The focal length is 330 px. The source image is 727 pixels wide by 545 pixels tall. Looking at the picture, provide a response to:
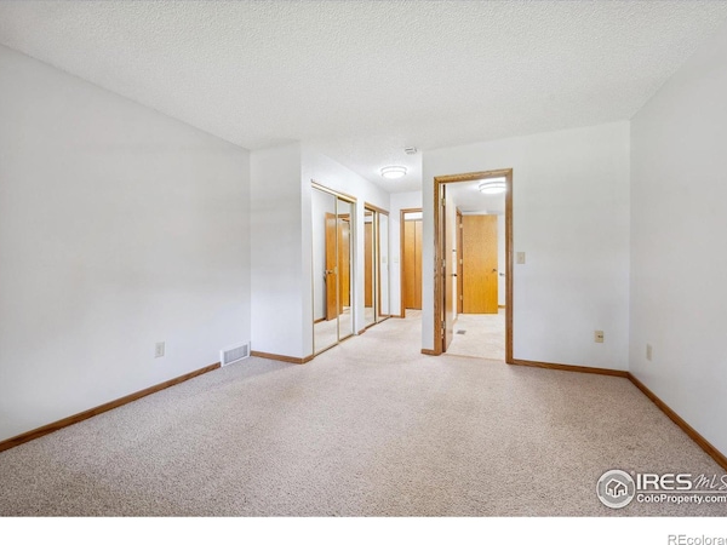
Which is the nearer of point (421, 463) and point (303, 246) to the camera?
point (421, 463)

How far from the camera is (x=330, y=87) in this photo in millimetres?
2420

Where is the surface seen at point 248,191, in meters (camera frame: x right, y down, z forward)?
(-1.33, -0.93, 3.78)

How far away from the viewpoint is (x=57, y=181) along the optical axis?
2.14 m

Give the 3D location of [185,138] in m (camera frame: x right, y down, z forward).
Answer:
(-1.66, -1.25, 3.03)

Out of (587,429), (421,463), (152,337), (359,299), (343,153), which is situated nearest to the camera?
(421,463)

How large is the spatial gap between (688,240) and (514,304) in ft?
5.04

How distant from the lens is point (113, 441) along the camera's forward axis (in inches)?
79.4

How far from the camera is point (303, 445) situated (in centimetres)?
198

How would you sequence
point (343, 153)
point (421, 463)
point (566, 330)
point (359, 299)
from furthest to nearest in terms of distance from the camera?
point (359, 299) > point (343, 153) > point (566, 330) > point (421, 463)

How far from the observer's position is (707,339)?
1.93 metres

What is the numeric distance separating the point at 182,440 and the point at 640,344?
11.8 feet

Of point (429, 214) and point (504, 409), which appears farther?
point (429, 214)

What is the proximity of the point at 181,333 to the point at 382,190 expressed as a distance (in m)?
4.03

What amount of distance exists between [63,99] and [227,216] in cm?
153

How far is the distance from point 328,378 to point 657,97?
3.51 meters

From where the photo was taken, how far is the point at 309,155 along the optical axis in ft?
12.0

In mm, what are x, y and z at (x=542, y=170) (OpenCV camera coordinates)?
(1787, -1026, 3330)

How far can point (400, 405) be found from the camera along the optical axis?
2.53 metres

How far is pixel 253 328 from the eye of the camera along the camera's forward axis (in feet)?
12.6

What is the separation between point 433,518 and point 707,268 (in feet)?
6.73

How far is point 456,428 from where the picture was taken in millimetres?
2176
